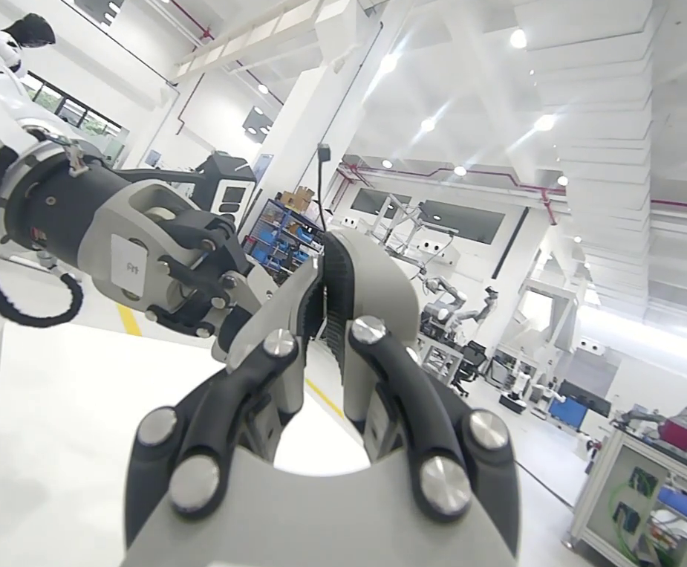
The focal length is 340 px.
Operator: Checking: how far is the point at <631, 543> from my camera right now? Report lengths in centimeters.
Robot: 254.8 cm.
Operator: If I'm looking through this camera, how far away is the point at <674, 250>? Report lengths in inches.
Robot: 236.3 in.
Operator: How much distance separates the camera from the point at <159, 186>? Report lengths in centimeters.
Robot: 17.3 cm.
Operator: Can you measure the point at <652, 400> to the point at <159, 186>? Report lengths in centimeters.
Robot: 847.1 cm.
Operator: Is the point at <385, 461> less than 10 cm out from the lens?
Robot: Yes.
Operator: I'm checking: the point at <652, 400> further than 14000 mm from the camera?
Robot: No.
